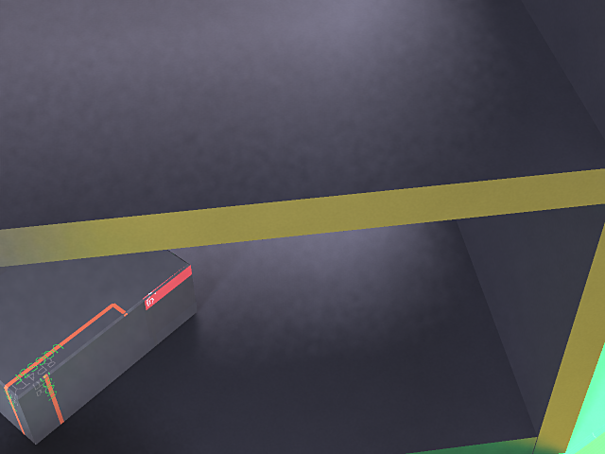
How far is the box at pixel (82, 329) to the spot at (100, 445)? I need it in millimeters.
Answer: 44 millimeters.
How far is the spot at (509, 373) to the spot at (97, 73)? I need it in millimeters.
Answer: 199 millimeters.
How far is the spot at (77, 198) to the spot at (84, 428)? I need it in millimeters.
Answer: 138 millimeters.
